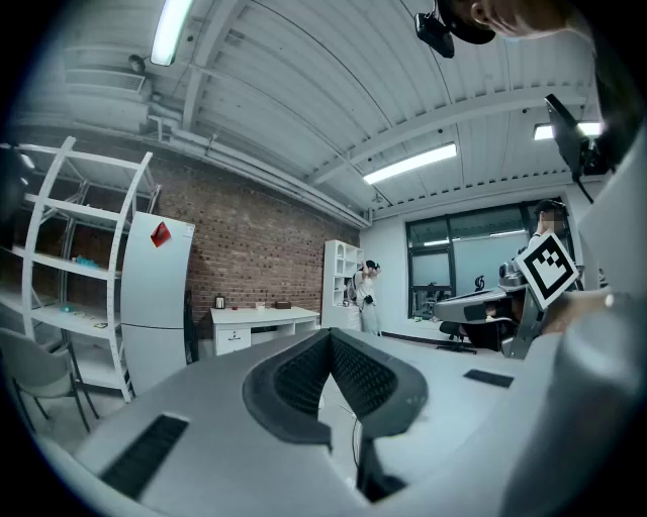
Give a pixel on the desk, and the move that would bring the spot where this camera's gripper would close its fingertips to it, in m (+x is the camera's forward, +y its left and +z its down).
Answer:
[262,321], offset (1.256, 0.629, 0.598)

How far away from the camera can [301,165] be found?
2141 millimetres

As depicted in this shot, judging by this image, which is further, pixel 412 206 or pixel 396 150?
pixel 412 206

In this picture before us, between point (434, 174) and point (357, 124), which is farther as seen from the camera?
point (434, 174)

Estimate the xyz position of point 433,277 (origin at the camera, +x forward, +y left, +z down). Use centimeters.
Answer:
(274.1, -220.3, 44.7)

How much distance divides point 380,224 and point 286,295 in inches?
102.88

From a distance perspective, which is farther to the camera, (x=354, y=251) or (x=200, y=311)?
(x=354, y=251)

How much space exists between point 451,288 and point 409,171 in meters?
2.28

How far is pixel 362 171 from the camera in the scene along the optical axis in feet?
7.12

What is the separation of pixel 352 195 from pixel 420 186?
1301 mm

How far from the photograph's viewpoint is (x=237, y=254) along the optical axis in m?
1.76

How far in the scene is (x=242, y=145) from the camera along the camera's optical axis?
1.66 m

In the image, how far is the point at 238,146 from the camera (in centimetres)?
164.4

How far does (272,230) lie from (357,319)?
75.70 inches

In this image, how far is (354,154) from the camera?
172.4cm

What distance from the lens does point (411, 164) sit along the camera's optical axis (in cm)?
146.4

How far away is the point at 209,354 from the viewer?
1.32 meters

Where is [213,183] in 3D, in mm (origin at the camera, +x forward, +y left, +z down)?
(1571, 1414, -916)
